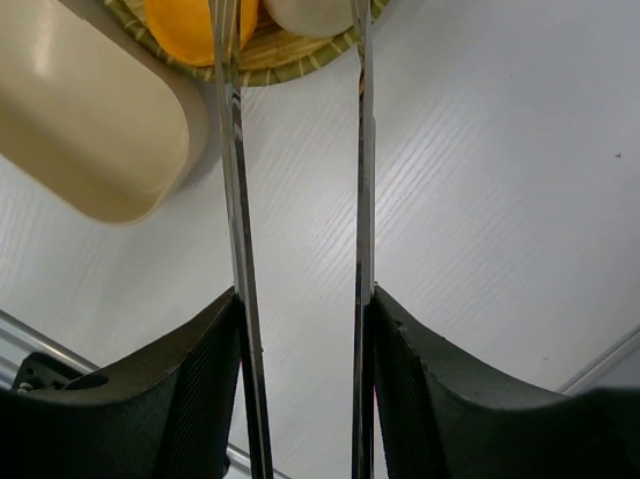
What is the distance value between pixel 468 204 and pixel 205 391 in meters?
0.235

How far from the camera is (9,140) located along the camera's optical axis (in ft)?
0.900

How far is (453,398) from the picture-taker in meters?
0.063

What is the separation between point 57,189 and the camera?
0.890ft

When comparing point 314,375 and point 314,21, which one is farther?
point 314,375

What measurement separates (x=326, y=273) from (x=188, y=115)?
0.463ft

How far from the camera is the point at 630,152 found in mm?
262

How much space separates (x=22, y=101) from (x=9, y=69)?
2.0 cm

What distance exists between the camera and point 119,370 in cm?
8.1

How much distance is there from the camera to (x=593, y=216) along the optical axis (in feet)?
0.919

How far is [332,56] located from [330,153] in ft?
0.205

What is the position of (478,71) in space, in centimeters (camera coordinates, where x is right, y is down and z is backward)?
(8.9, -9.5, -25.3)

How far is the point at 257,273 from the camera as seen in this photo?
12.85 inches

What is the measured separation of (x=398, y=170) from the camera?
0.283 m

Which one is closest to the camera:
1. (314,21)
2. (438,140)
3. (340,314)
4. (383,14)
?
(314,21)

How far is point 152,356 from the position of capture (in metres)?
0.088

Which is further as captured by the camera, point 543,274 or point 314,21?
point 543,274

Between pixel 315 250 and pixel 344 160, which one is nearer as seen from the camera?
pixel 344 160

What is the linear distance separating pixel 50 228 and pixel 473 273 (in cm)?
30.6

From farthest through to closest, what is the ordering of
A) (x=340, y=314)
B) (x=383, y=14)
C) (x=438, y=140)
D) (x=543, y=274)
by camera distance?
(x=340, y=314), (x=543, y=274), (x=438, y=140), (x=383, y=14)

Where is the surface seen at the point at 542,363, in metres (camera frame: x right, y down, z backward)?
(0.161, 0.090, -0.329)

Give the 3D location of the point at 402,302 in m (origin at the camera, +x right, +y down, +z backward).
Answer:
(0.058, 0.045, -0.322)

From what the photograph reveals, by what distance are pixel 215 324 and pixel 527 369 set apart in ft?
0.974
